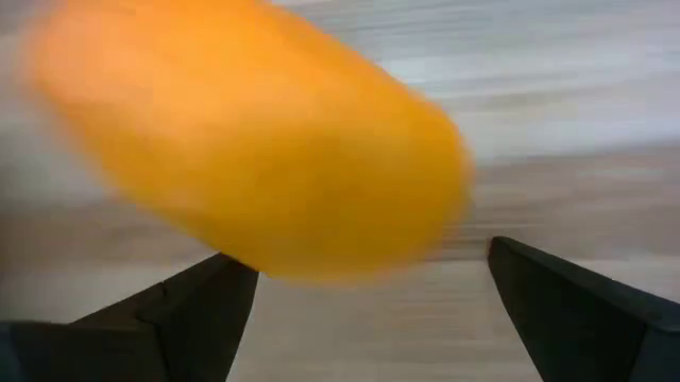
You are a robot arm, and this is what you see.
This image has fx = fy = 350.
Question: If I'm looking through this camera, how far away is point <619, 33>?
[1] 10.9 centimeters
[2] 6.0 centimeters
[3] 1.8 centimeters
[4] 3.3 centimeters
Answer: 1

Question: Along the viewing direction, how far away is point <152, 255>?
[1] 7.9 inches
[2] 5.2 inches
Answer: 2

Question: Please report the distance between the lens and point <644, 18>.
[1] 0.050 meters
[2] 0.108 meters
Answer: 2

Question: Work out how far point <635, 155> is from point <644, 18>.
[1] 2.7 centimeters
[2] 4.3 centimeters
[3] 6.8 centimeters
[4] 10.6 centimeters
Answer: 2

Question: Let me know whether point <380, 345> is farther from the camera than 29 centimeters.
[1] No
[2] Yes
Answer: 1

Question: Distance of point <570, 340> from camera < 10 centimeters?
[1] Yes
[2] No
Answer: 1

